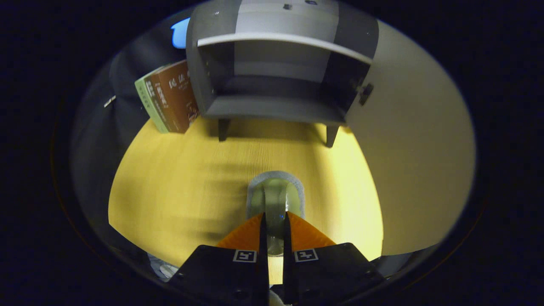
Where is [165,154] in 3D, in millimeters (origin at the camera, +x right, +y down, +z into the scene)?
(-307, -12, 300)

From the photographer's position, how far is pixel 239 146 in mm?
331

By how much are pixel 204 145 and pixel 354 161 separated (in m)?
0.396

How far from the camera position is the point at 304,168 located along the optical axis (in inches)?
12.18

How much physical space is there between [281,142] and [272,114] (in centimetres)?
10.4

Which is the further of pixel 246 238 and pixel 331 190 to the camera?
pixel 331 190

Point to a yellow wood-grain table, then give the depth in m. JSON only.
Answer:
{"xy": [170, 187], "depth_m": 0.253}

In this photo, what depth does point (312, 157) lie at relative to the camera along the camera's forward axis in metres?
0.328

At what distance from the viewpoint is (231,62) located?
1.029ft

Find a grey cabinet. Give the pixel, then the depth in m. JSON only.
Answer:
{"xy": [272, 106], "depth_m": 0.274}

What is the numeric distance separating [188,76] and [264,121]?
11.35 inches

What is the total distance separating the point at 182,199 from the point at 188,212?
1.43 inches

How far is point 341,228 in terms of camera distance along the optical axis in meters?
0.234

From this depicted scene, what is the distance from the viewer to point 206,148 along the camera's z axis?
32.1cm

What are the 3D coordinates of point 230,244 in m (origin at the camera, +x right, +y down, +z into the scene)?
(-0.034, 0.074, 0.082)

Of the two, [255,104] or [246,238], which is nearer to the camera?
[246,238]

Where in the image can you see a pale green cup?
(276,197)

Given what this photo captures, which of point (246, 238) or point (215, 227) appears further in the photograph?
point (215, 227)

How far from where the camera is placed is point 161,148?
309 mm

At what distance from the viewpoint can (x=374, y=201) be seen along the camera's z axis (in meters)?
0.269
